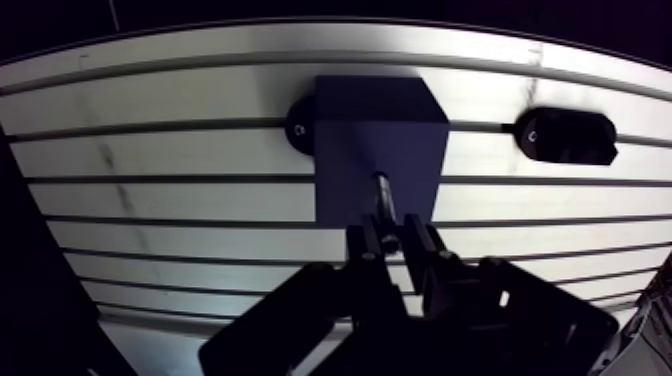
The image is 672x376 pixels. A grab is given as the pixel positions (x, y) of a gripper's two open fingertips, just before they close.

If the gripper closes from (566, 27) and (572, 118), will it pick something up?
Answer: No

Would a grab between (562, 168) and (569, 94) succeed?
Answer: Yes

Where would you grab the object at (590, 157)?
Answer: [[569, 170], [573, 90]]

